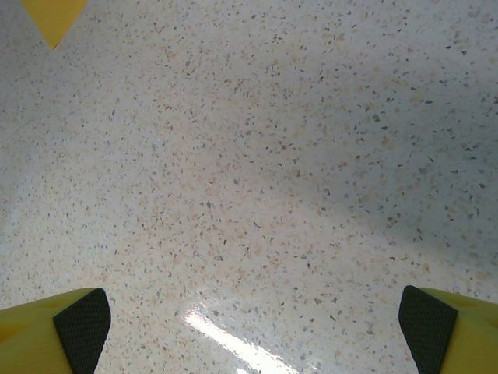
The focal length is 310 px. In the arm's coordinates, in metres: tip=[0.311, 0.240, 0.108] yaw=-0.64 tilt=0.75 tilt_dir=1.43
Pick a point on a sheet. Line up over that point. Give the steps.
Sheet: at (54, 19)
Spot straight below the gripper: (320, 274)
Offset right in the image ≈ -0.281 m
Offset up in the image ≈ 0.265 m
Image right, in the arm's axes = (cos(yaw), sin(yaw)) = (cos(-0.64), sin(-0.64)) = (0.802, -0.597)
Image up, in the arm's axes = (-sin(yaw), cos(yaw)) = (0.597, 0.802)
Move = offset right × image right + offset up × image up = -0.281 × (0.802, -0.597) + 0.265 × (0.597, 0.802) = (-0.067, 0.380) m
Target = tip + move = (0.311, 0.240) + (-0.067, 0.380) = (0.244, 0.620) m
Length of the move = √((-0.067)² + 0.380²) = 0.386 m
Lined up before moving (within 0.02 m)? 0.386 ≥ 0.02, so no
